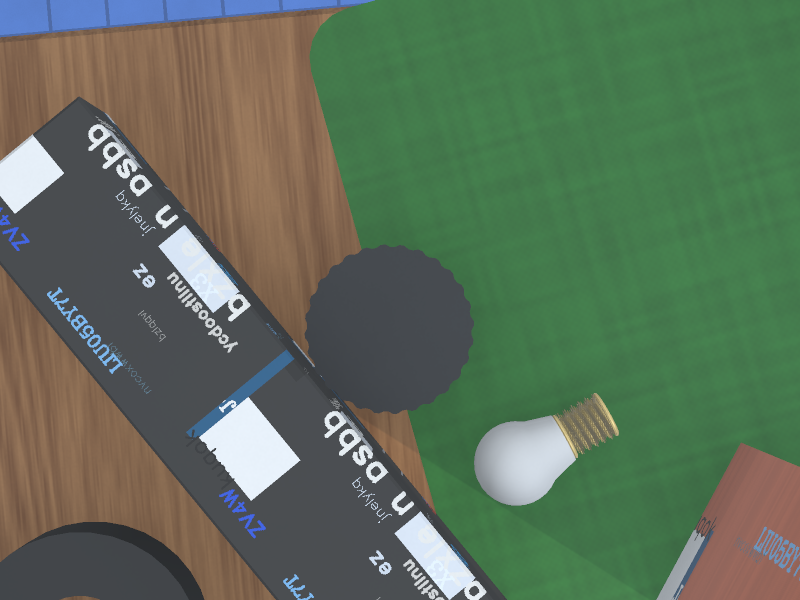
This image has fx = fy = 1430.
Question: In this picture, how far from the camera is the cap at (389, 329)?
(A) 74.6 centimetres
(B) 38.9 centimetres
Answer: B

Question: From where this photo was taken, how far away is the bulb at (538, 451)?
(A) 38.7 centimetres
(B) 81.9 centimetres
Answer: A

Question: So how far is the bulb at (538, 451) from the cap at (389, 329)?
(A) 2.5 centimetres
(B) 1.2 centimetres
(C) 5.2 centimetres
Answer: C

